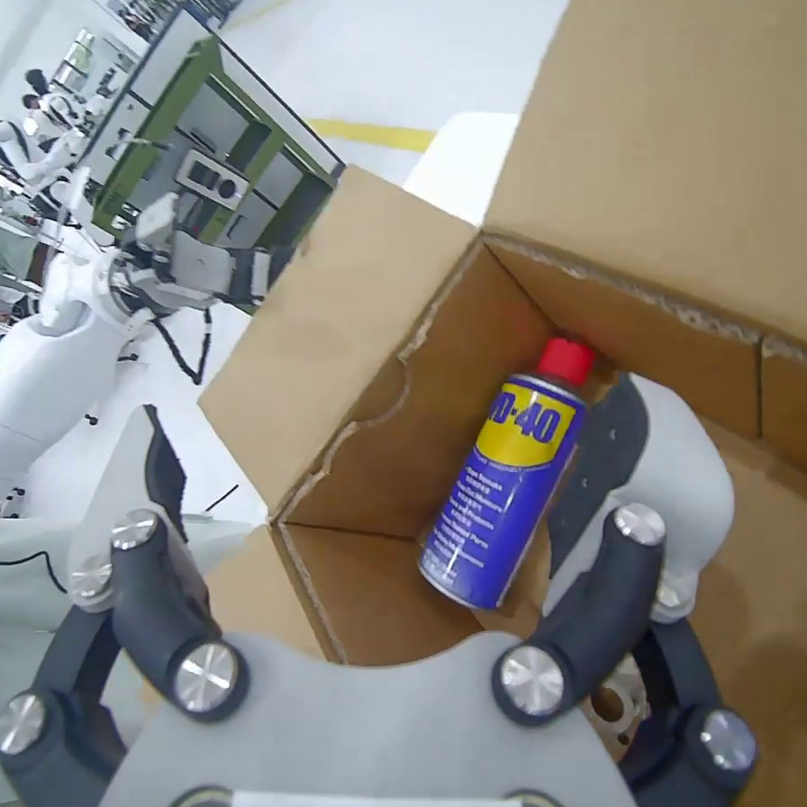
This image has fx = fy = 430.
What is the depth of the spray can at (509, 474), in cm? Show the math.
Real size ~ 19.0 cm
Edge pixels: (451, 598), (572, 341)
Apparent size = sqrt((572 - 451)**2 + (598 - 341)**2) = 284 px
Depth = focal length * real size / apparent size = 430 * 19.0 / 284 = 28.8 cm
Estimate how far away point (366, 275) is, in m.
0.28
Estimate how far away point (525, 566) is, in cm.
31.1
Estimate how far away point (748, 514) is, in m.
0.24
